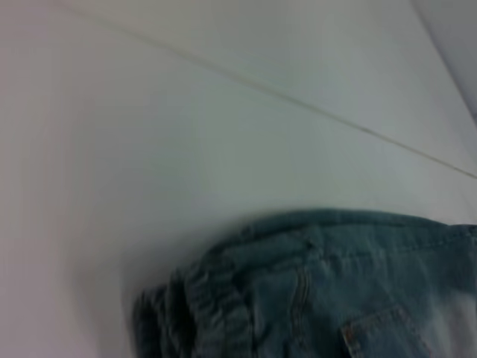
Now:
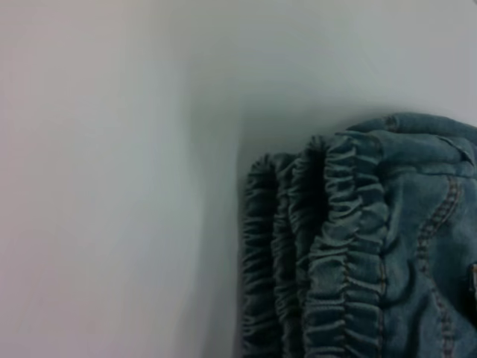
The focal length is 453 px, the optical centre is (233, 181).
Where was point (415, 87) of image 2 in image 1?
[269, 191]
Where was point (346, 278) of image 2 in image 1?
out of view
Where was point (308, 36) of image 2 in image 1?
[166, 182]
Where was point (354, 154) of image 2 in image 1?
[207, 277]
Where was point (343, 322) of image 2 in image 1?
out of view
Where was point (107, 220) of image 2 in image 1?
out of view
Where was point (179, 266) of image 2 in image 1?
out of view
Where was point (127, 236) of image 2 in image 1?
out of view
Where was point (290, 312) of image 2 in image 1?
out of view
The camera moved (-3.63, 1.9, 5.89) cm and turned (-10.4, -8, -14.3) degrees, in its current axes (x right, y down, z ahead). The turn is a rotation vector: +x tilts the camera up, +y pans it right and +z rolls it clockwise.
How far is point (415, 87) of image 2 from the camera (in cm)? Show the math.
Match in image 1: (269, 191)
Lens distortion: small
With the camera's turn undone = (269, 191) rotated by (10.4, 8, 14.3) degrees = (341, 125)
Parallax in x = 341 - 415 = -74 px
Pixels from centre = 341 - 233 = 108 px
Depth = (focal length * move right - pixels from centre * move ahead) / parallax = (453 * (-3.63) - 108 * 5.89) / (-74) = (-1644.39 - 636.12) / (-74) = -2280.51 / (-74) = 30.8 cm
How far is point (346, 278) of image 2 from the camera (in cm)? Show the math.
Match in image 1: out of view, so can't triangulate
Estimated depth: about 17.9 cm
